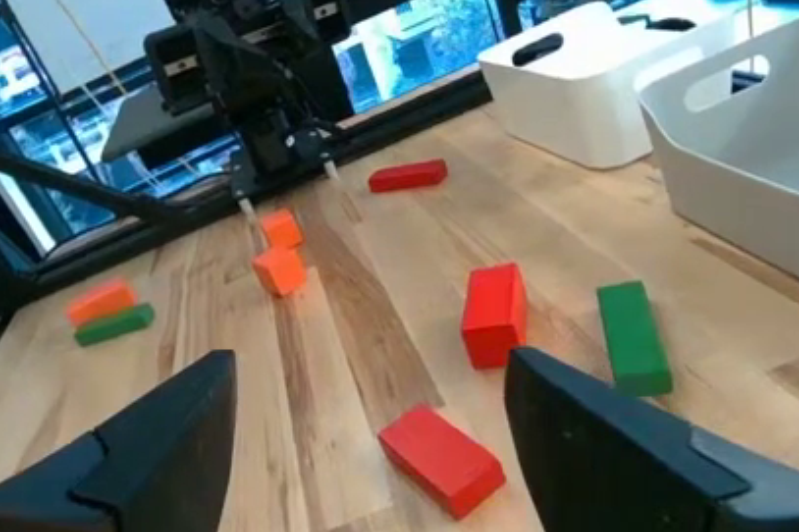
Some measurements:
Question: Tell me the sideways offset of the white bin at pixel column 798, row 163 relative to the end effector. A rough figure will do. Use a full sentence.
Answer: The off-center distance of the white bin at pixel column 798, row 163 from the gripper centerline is 30 centimetres right.

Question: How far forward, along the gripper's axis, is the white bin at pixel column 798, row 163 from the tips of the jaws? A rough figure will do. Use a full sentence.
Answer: The fingertips would come level with the white bin at pixel column 798, row 163 after a forward move of 31 centimetres.

